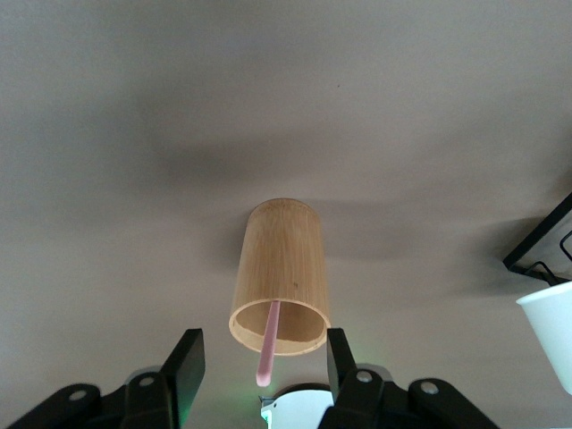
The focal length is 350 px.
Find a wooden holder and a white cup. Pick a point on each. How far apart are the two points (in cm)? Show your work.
Wooden holder: at (282, 265), depth ≈ 28.2 cm
White cup: at (547, 307), depth ≈ 29.5 cm
Difference across the image ≈ 23.1 cm
Depth difference = 29.5 - 28.2 = 1.3 cm
Straight-line distance = √(difference across the image² + depth difference²) = √(23.1² + 1.3²) = 23.1 cm
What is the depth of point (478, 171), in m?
0.330
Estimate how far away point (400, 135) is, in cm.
30.9
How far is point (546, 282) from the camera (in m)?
0.429
